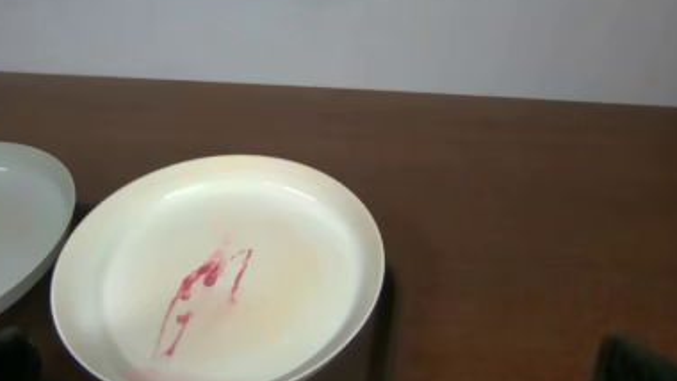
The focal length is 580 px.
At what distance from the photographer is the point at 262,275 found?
0.35m

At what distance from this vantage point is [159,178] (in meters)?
0.39

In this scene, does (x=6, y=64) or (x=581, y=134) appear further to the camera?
(x=6, y=64)

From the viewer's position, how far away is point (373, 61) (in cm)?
61.4

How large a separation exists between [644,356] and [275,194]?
0.32 metres

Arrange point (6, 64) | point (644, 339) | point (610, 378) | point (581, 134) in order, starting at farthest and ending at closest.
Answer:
point (6, 64), point (581, 134), point (644, 339), point (610, 378)

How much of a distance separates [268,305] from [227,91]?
342mm

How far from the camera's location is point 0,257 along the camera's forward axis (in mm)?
353

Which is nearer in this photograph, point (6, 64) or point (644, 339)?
point (644, 339)

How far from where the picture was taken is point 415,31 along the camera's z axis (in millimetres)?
593

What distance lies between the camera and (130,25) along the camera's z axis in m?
0.61

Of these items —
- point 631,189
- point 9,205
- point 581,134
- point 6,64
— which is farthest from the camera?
point 6,64

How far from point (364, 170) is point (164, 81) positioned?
28.5 centimetres

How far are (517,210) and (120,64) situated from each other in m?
0.46

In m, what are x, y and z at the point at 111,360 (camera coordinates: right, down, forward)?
(-0.116, 0.086, 0.294)

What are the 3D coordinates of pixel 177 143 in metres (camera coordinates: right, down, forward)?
(-0.146, -0.043, 0.514)

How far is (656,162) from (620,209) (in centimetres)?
9.7

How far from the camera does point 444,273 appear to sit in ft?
1.24

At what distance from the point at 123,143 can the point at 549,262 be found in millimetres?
364

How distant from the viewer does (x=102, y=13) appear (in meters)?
0.60

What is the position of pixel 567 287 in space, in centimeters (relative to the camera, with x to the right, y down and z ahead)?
(14.1, 5.9, 37.0)

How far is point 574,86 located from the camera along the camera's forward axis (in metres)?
0.61

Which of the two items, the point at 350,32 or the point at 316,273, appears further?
the point at 350,32
